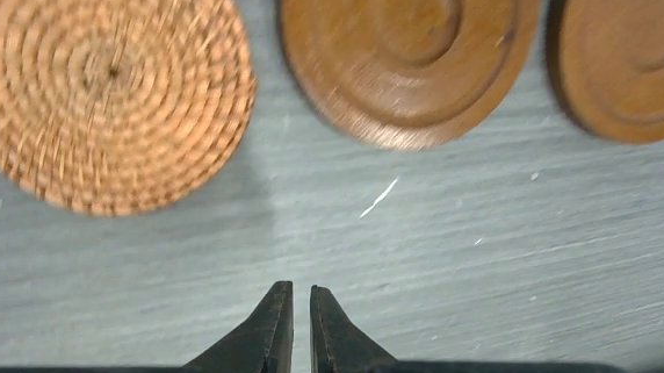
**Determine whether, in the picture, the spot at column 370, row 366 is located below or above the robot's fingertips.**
Below.

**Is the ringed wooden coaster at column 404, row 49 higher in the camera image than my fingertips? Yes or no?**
Yes.

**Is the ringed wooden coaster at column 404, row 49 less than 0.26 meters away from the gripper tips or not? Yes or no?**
Yes.

